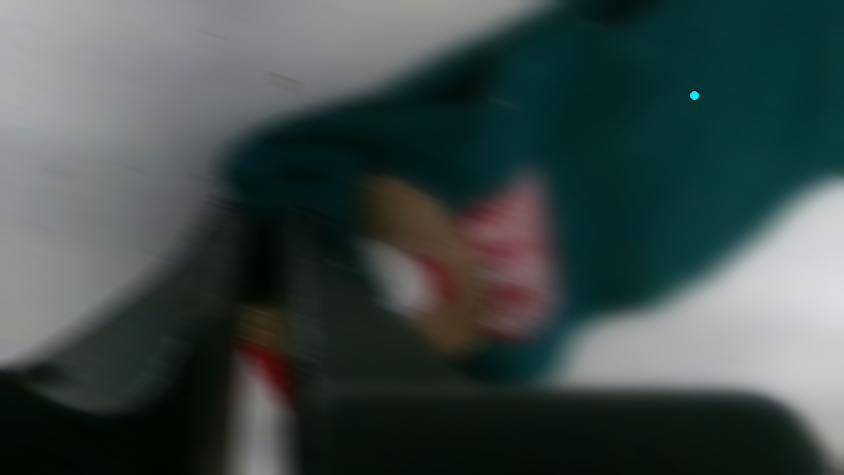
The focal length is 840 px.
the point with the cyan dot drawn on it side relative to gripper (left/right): Right
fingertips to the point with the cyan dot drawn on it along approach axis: 1.3 inches
